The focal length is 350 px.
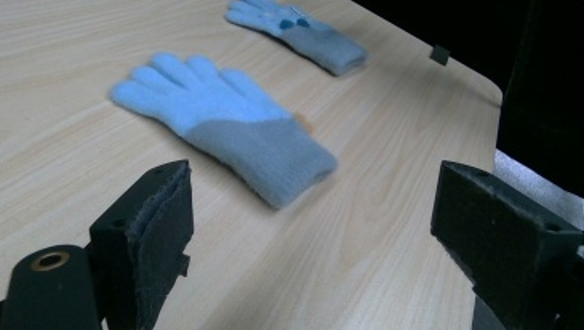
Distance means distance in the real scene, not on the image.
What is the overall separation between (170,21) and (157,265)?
25.0cm

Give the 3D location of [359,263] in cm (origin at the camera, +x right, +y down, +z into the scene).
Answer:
(3.4, 5.0, 17.9)

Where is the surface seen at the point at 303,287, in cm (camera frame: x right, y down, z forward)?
(0.5, 5.6, 16.0)

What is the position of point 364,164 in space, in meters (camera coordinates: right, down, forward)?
(0.048, -0.001, 0.233)

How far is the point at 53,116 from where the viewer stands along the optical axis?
17.7 cm

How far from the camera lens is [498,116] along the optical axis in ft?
1.16

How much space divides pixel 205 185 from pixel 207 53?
0.12 m

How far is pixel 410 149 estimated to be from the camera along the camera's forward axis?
262mm

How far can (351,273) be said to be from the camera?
0.570 ft

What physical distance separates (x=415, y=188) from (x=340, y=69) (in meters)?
0.12

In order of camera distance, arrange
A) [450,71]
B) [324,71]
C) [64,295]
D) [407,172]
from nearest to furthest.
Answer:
[64,295] < [407,172] < [324,71] < [450,71]

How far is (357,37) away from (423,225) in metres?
0.23

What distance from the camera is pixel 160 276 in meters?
0.08

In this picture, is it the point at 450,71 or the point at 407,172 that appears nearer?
the point at 407,172

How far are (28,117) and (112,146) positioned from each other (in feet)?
0.14

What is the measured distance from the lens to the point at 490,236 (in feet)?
0.26

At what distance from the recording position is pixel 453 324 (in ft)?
0.57

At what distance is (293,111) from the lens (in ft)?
0.81

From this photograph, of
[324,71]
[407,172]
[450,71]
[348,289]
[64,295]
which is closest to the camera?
[64,295]

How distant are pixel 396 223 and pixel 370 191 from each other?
0.97 inches

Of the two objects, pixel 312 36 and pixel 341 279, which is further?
pixel 312 36

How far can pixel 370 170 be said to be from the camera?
0.23 meters

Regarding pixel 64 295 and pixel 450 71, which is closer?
pixel 64 295
